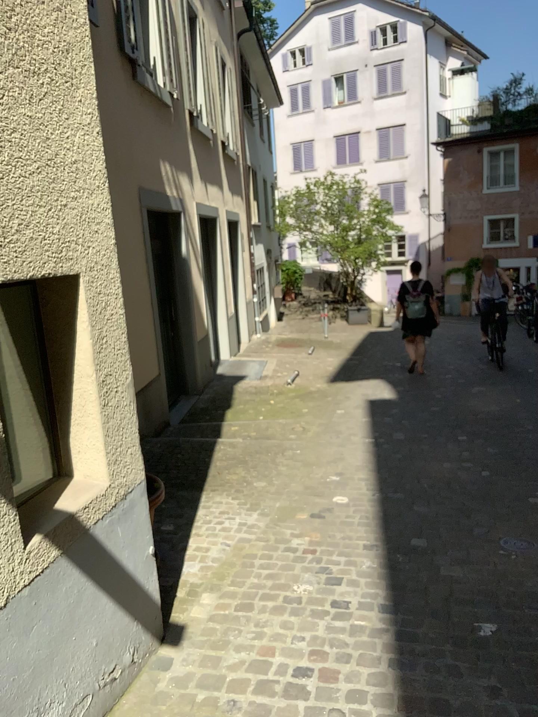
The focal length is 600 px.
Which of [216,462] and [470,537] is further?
[216,462]

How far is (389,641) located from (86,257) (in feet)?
6.15

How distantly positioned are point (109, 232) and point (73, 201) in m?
0.20

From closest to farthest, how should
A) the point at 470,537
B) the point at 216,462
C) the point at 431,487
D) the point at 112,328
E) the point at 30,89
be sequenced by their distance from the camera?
the point at 30,89 → the point at 112,328 → the point at 470,537 → the point at 431,487 → the point at 216,462

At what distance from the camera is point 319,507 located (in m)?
3.88

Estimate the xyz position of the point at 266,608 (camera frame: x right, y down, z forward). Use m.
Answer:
(-0.02, 1.13, 2.69)

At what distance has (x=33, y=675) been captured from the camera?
1.70 m

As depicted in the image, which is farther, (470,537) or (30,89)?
(470,537)

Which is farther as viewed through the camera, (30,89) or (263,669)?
(263,669)

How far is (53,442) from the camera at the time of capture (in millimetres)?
2162

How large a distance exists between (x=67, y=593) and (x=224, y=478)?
267cm

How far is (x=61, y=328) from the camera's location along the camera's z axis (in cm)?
204

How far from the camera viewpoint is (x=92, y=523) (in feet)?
6.60

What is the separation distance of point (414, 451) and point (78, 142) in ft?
12.5

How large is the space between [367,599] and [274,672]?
64 cm

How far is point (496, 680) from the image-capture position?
215cm

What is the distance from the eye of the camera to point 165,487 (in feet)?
13.5

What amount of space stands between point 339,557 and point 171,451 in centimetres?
216

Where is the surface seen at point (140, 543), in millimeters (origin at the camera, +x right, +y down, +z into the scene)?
(-507, 730, 2340)

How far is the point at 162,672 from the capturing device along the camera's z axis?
228 centimetres

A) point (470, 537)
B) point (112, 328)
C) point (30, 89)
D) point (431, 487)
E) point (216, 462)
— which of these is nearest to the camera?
point (30, 89)

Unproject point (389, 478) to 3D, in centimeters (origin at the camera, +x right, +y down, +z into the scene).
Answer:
(86, 89, 433)

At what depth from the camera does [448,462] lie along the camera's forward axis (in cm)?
462
